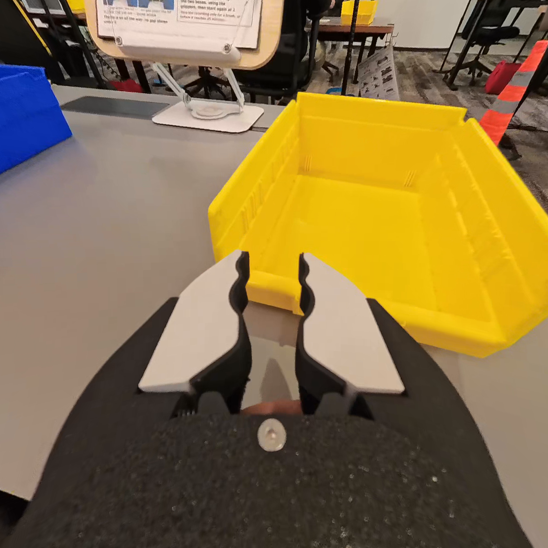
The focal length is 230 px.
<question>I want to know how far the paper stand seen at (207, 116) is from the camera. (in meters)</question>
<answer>0.524 m</answer>
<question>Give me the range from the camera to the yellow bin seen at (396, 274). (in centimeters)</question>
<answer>25.1 cm</answer>
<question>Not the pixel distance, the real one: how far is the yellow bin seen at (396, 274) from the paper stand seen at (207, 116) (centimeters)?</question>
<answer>52.9 cm</answer>
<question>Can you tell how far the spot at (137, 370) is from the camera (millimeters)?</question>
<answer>65 mm</answer>
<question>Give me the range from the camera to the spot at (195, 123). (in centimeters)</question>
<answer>50.7 cm</answer>
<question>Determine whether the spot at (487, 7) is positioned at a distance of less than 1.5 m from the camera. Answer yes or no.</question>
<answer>No</answer>
